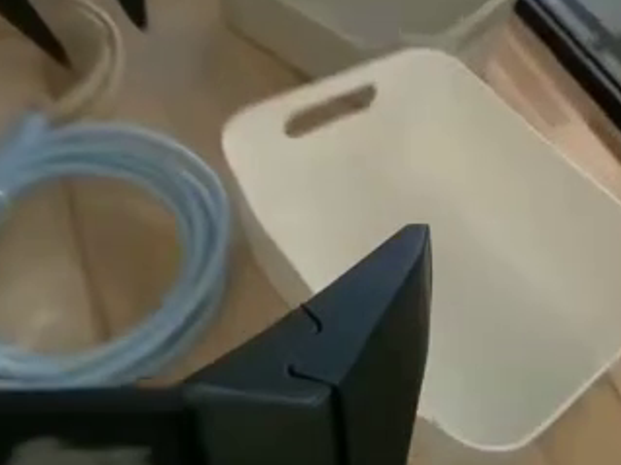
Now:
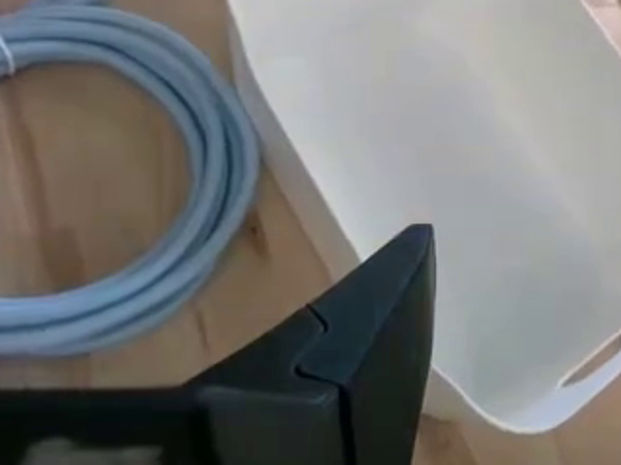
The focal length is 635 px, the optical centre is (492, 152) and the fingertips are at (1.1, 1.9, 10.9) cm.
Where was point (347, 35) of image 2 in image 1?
[334, 180]
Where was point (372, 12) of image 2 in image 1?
[353, 158]
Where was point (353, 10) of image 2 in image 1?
[335, 159]
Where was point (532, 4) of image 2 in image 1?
[482, 126]
